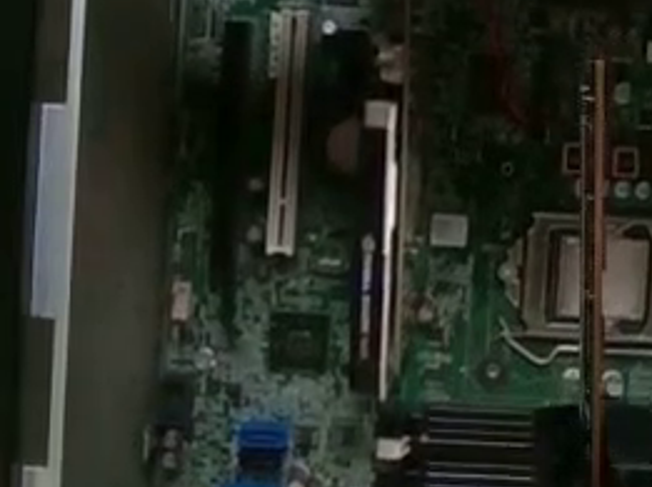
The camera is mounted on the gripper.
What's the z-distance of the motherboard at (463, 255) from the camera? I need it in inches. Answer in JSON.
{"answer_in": 14.3}

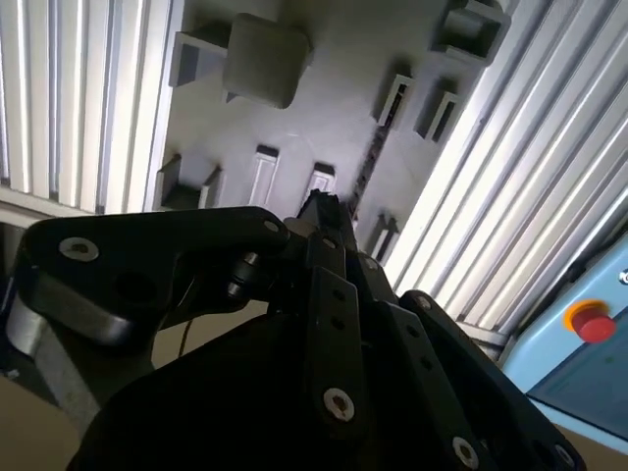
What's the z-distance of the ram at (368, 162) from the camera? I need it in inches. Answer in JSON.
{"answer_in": 12.0}

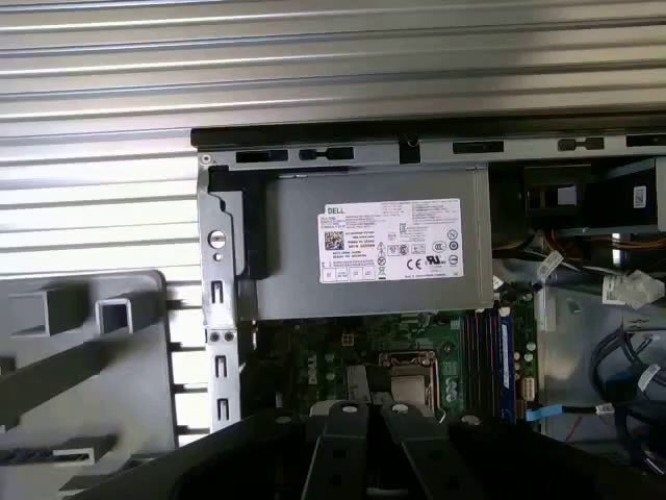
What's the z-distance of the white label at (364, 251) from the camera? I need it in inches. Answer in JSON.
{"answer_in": 8.8}

